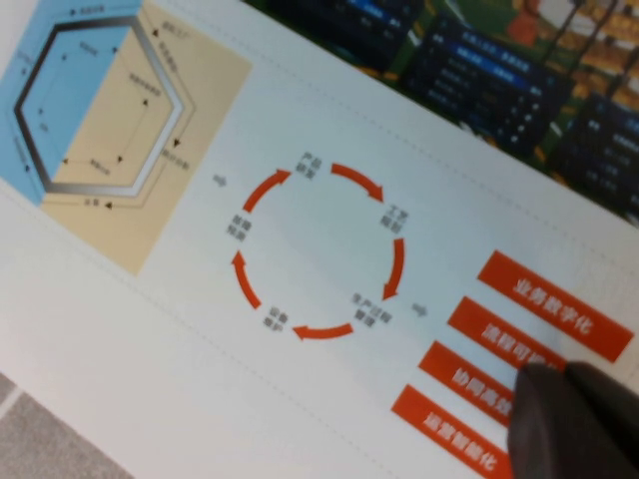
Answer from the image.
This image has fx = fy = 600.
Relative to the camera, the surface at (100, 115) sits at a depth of 15.3 centimetres.
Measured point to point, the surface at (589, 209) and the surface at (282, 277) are 6.8 centimetres apart.
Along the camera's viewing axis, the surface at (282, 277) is 14.2 centimetres out.
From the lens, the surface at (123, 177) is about 15.2 centimetres away.
